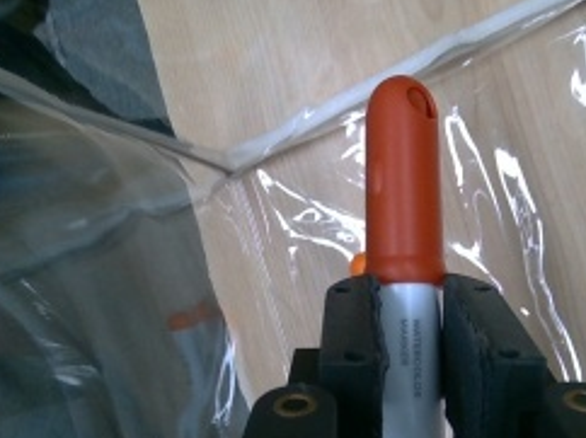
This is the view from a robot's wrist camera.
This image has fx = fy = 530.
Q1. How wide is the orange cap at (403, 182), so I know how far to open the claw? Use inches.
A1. about 0.7 in

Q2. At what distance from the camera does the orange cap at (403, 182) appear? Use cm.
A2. about 12.2 cm

